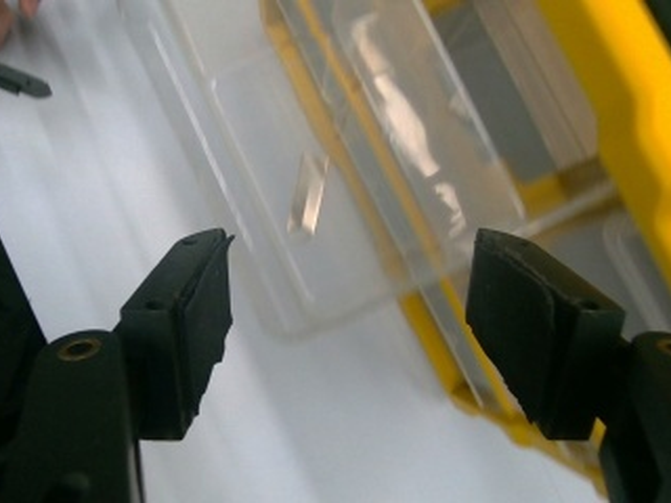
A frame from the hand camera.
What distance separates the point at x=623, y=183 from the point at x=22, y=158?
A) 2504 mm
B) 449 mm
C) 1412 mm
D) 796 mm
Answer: B
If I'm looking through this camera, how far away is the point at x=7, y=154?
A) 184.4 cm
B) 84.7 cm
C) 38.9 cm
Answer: C
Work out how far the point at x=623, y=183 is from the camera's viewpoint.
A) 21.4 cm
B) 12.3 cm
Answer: B
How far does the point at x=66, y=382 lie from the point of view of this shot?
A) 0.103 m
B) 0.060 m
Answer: B
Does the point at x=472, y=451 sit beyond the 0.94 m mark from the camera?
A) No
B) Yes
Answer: A
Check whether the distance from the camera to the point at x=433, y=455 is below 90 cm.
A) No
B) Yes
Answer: B
